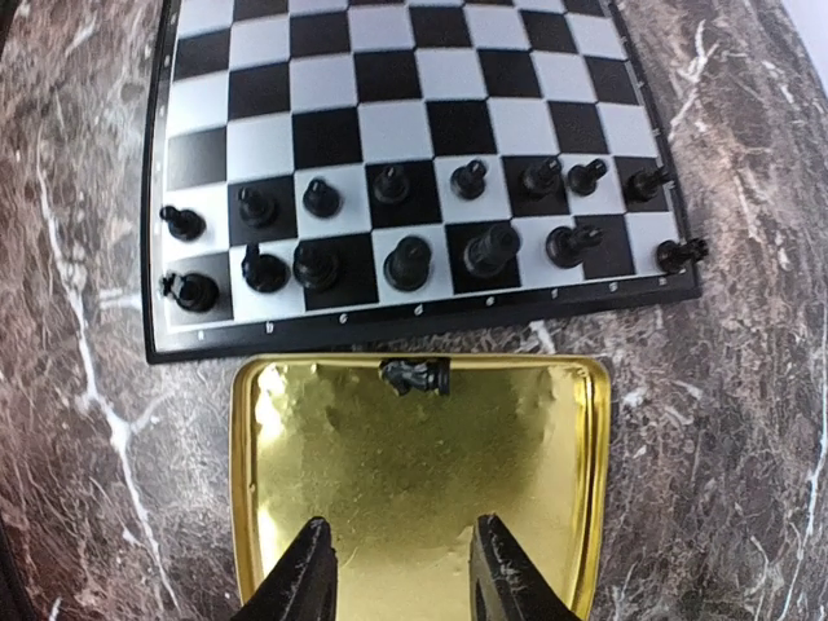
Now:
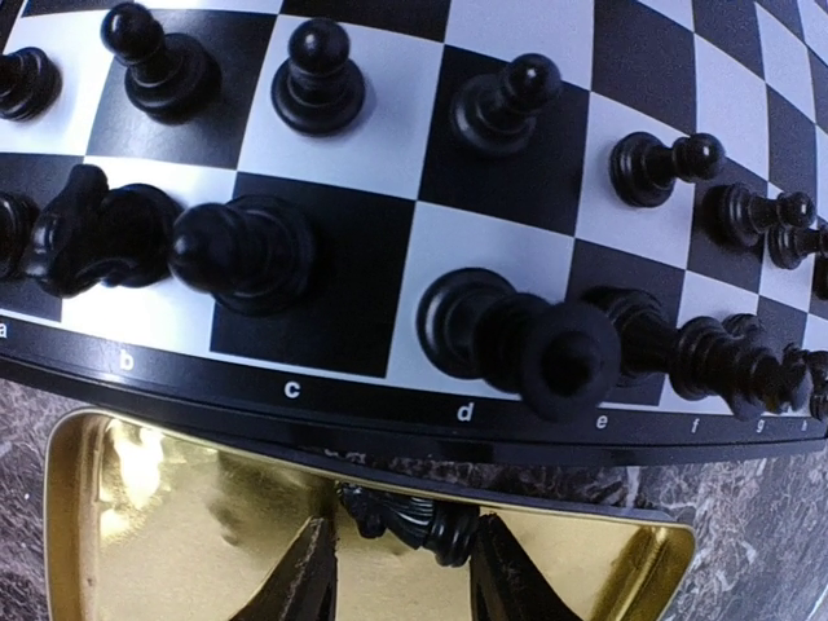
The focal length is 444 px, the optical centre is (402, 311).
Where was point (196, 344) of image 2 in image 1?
[299, 311]
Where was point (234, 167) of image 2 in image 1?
[297, 237]
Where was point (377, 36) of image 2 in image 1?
[337, 172]
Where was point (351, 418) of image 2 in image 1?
[370, 324]
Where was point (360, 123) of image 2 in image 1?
[341, 208]
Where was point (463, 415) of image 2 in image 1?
[418, 311]
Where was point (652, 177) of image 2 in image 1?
[471, 184]
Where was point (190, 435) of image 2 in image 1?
[304, 354]
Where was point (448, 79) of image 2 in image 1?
[370, 179]
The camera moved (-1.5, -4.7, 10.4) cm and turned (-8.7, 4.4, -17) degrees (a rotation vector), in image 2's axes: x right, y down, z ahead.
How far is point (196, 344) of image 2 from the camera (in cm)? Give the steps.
Same point in image 1: (299, 311)
Lens distortion: too large to triangulate
Depth ≈ 7.2 cm
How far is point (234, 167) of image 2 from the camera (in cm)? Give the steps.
Same point in image 1: (297, 237)
Lens distortion: too large to triangulate
Depth ≈ 7.0 cm
